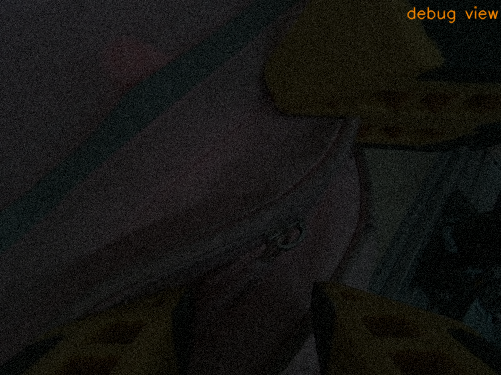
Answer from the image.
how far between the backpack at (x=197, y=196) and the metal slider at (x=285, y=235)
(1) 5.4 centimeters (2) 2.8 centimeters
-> (2)
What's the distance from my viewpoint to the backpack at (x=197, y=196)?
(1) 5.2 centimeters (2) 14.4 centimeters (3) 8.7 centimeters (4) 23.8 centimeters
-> (3)
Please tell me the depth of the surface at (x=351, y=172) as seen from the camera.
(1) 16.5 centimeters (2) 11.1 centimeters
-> (2)
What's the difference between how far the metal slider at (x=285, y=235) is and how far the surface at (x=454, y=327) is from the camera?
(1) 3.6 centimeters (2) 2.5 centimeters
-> (2)
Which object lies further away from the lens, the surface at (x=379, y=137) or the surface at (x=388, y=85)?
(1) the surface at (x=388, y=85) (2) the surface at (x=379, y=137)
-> (2)
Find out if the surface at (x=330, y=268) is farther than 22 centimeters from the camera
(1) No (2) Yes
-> (1)
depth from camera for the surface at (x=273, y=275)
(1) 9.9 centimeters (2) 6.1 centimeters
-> (1)
